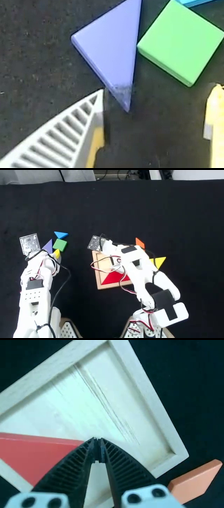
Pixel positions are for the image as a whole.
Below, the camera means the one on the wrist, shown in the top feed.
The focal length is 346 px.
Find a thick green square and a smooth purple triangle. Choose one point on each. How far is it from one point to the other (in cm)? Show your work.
Thick green square: at (180, 40), depth ~ 18.0 cm
Smooth purple triangle: at (110, 45), depth ~ 17.6 cm
Offset in the image plane ~ 3.7 cm
Depth offset = 18.0 - 17.6 = 0.4 cm
Straight-line distance = sqrt(offset in the image plane**2 + depth offset**2) = sqrt(3.7**2 + 0.4**2) = 3.7 cm
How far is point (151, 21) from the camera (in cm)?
19.3
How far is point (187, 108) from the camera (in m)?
0.177
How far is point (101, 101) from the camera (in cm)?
12.1
